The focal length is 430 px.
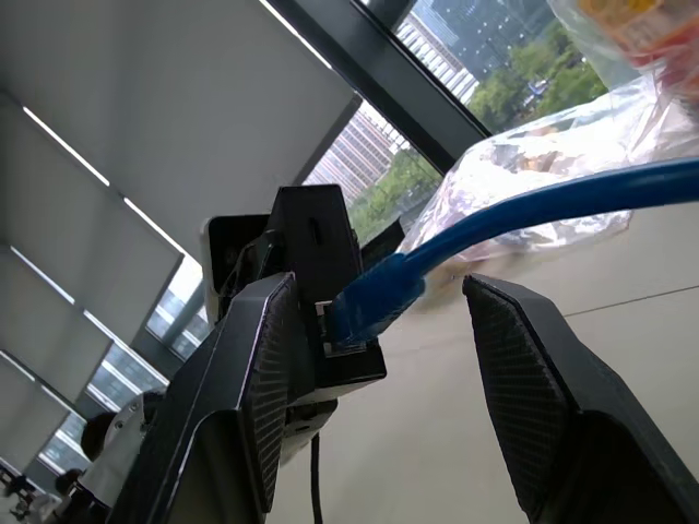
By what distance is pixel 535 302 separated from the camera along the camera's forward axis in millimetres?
78

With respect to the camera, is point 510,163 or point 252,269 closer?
point 252,269

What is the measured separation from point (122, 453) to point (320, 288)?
0.722 ft

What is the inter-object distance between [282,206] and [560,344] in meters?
0.085

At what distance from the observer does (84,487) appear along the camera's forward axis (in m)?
0.279

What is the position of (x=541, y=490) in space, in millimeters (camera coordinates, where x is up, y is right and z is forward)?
(-36, 31, 67)

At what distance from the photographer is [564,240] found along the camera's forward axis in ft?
1.285

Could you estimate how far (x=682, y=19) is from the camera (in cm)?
27.6

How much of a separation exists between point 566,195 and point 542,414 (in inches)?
1.32

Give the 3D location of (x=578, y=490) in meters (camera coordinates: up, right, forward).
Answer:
(-0.034, 0.034, 0.062)

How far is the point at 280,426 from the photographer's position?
8.2cm

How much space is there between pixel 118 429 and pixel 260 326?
25.3 centimetres

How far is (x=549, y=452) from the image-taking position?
0.209ft

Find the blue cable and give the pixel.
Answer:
[524, 213]

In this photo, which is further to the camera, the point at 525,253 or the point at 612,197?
the point at 525,253

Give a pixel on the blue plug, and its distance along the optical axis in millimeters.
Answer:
(367, 310), 92 millimeters

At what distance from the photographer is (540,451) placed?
0.219 feet

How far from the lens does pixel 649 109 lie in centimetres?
35.3

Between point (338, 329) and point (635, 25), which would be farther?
point (635, 25)
